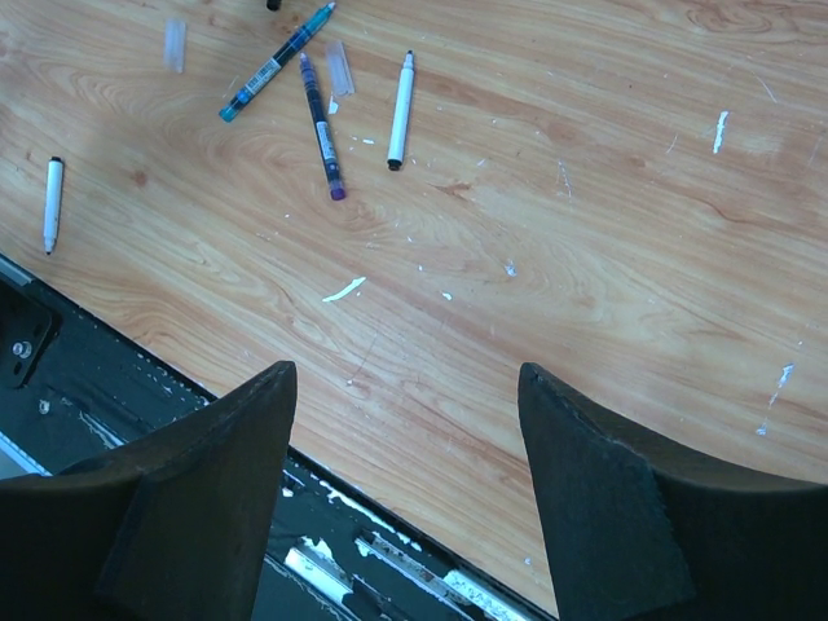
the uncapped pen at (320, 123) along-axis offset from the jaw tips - 9.8 in.
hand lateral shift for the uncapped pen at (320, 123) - Left 2.3 in.
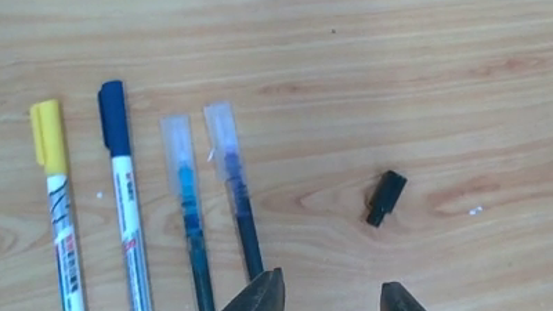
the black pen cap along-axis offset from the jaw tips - 5.2 in.
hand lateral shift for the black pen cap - Right 1.2 in.
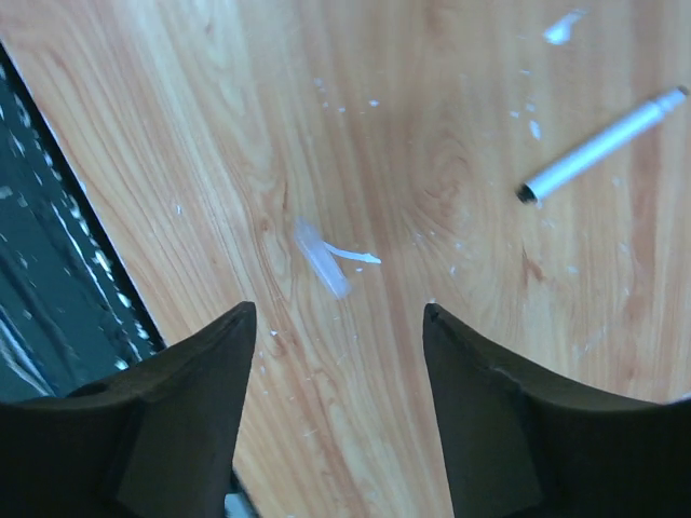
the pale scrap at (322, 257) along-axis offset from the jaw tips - 2.3 in.
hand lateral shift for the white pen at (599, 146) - Right 5.0 in.
